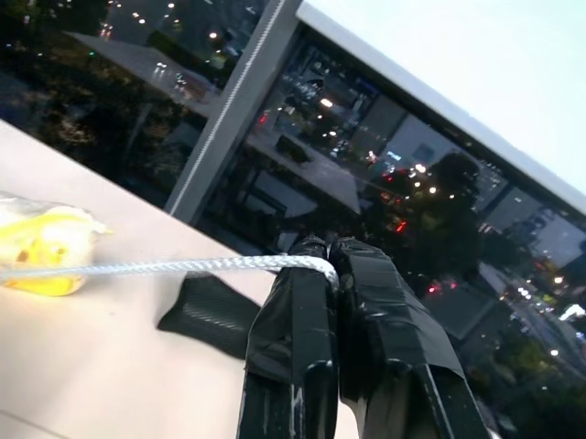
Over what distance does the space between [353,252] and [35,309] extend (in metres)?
0.39

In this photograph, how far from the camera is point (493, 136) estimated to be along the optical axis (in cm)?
72.6

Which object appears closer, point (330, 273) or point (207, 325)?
point (330, 273)

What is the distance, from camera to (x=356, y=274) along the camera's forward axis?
0.07 m

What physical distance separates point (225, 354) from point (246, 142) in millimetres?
567

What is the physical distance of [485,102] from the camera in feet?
2.30

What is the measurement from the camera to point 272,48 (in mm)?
778

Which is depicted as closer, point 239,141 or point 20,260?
point 20,260

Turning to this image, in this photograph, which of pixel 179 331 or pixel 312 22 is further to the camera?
pixel 312 22

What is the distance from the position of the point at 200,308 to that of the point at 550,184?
0.77m

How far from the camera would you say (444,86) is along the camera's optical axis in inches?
27.51

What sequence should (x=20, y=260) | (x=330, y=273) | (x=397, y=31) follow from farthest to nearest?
(x=397, y=31)
(x=20, y=260)
(x=330, y=273)

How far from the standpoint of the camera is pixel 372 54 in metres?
0.70

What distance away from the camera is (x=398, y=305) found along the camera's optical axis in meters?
0.06

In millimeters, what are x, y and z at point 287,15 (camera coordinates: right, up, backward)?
(-1, 430, -745)

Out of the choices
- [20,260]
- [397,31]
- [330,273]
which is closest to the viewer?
[330,273]

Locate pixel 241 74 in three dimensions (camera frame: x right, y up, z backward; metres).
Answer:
(-0.108, 0.334, -0.817)

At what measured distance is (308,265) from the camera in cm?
7.5

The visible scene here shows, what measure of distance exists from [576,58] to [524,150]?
0.592ft

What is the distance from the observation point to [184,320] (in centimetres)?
39.7

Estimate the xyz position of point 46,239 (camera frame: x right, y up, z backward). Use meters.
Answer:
(-0.221, -0.017, -0.324)

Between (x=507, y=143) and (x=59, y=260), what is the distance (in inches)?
31.08

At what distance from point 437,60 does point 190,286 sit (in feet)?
2.02
